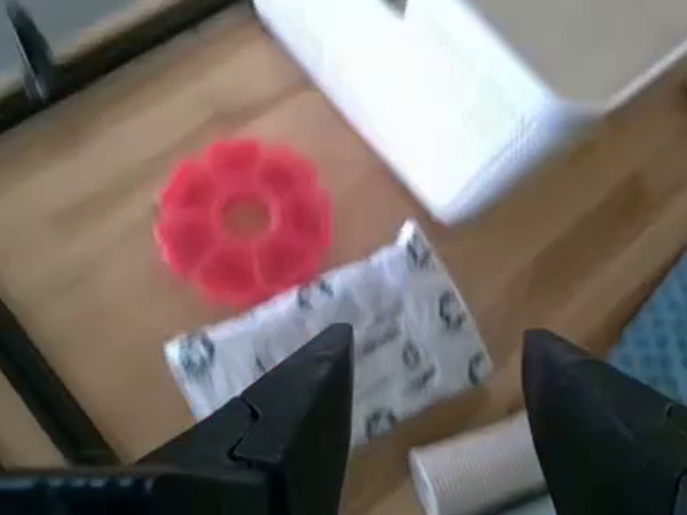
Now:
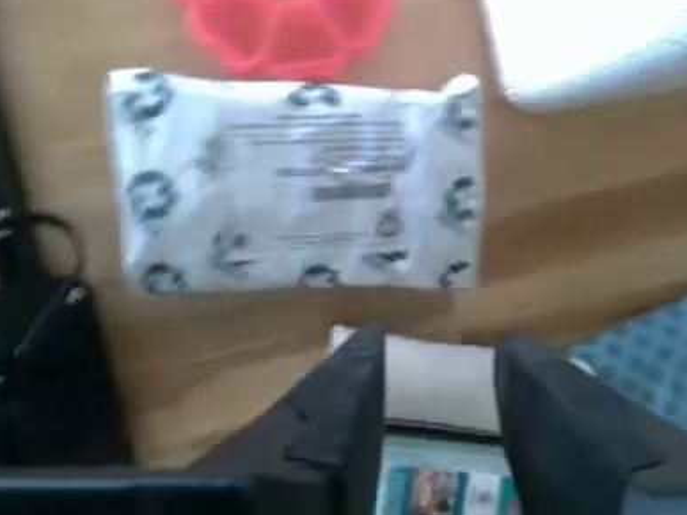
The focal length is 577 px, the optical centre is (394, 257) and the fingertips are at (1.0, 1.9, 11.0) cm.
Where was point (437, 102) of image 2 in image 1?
[399, 250]
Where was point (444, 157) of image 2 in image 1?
[423, 286]
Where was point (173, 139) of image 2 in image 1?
[229, 373]
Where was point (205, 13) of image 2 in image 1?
[203, 275]
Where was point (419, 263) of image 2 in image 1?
[446, 372]
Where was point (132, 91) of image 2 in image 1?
[187, 355]
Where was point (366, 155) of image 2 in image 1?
[369, 315]
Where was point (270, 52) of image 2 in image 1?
[263, 278]
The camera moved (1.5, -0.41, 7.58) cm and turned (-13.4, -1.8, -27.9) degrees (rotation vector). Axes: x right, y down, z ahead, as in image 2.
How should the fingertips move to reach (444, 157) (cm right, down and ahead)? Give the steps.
In image 1: (423, 286)
Lens distortion: small
Without the rotation = (423, 286) rotated by (13.4, 1.8, 27.9) degrees = (457, 170)
Disparity in x = 457 − 444 = 13 px
Pixels from centre = 457 − 394 = 63 px
Depth = (focal length × move right − pixels from centre × move ahead) / disparity = (577 × 1.5 − 63 × 7.58) / 13 = (865.5 − 477.54) / 13 = 387.96 / 13 = 29.8 cm
Right of the camera = (x − centre x) × depth / focal length = (444 − 394) × 29.8 / 577 = 2.6 cm
Down from the camera = (y − centre y) × depth / focal length = (157 − 257) × 29.8 / 577 = -5.2 cm
From the fingertips = (right, down, depth) − fingertips = (2.6, -5.2, 29.8) − (1.0, 1.9, 11.0) = (1.6, -7.1, 18.8) cm
Is that point where the fingertips would close? no
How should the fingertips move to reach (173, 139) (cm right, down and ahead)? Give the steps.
In image 1: (229, 373)
Lens distortion: small
Without the rotation = (229, 373) rotated by (13.4, 1.8, 27.9) degrees = (246, 156)
Disparity in x = 246 − 173 = 73 px
Pixels from centre = 246 − 394 = -148 px
Depth = (focal length × move right − pixels from centre × move ahead) / disparity = (577 × 1.5 − (-148) × 7.58) / 73 = (865.5 − (-1121.84)) / 73 = 1987.34 / 73 = 27.2 cm
Right of the camera = (x − centre x) × depth / focal length = (173 − 394) × 27.2 / 577 = -10.4 cm
Down from the camera = (y − centre y) × depth / focal length = (139 − 257) × 27.2 / 577 = -5.6 cm
From the fingertips = (right, down, depth) − fingertips = (-10.4, -5.6, 27.2) − (1.0, 1.9, 11.0) = (-11.4, -7.5, 16.2) cm
Is that point where the fingertips would close? no
